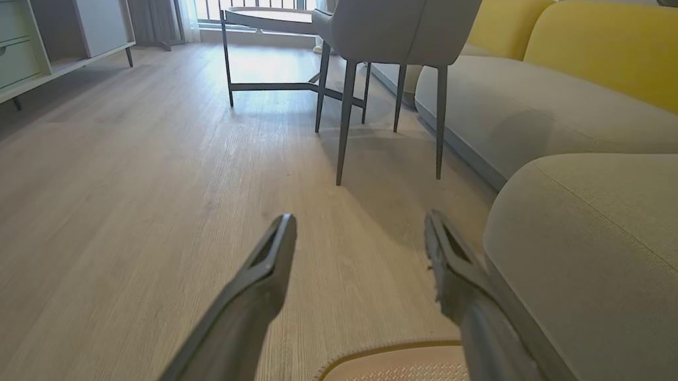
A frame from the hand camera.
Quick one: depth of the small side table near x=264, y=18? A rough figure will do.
141 centimeters
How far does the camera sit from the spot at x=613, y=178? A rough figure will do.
49 centimeters
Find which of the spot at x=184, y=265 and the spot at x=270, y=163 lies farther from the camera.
The spot at x=270, y=163
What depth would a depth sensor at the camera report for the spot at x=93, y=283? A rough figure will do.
76 centimeters
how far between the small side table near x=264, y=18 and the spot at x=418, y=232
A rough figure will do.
114 centimeters
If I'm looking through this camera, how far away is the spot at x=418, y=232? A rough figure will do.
92 centimeters
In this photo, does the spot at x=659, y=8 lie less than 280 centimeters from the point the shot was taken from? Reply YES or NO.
YES
